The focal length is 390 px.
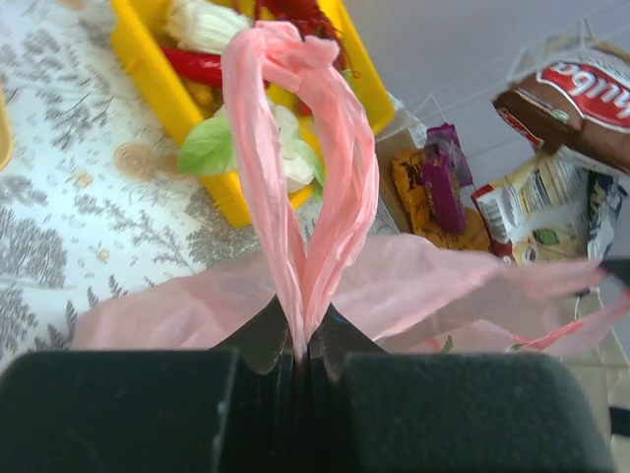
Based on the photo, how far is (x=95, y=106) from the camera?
0.343m

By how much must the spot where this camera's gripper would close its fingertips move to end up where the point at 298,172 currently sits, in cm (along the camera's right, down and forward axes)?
(-0.7, -8.5, 23.6)

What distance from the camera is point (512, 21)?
23.71 inches

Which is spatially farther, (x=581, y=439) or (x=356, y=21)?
(x=356, y=21)

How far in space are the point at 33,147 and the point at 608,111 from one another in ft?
1.772

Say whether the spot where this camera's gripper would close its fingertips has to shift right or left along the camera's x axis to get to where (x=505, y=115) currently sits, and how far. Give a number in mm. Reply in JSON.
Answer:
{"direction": "right", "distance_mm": 224}

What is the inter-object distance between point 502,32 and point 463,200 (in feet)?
0.922

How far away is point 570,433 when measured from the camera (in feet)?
0.097

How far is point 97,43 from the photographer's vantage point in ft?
1.172

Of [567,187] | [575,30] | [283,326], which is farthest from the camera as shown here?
[575,30]

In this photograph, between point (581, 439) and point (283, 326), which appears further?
point (283, 326)

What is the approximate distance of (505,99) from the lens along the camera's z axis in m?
0.413

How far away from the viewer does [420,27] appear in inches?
24.68

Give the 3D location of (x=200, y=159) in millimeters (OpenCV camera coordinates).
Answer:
(-94, -71, 339)

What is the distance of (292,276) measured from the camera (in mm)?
94

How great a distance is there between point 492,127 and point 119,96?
2.180ft

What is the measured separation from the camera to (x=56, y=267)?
0.295 meters

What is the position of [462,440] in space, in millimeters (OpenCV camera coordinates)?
(12, 15, 29)

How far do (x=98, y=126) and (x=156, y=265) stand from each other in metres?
0.134

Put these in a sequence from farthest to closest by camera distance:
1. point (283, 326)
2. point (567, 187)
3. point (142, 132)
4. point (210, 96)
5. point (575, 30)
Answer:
point (575, 30) > point (567, 187) > point (210, 96) > point (142, 132) > point (283, 326)

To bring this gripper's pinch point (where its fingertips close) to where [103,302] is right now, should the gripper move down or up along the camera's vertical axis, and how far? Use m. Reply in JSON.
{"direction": "down", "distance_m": 0.032}

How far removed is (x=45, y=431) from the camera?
1.17 inches

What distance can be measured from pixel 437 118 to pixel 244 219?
558 mm

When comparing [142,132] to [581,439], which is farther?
[142,132]

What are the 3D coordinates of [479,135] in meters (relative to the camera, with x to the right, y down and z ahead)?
(0.342, -0.207, 0.761)

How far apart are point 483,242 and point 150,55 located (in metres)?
0.585

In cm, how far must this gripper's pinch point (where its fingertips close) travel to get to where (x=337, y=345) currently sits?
6.6
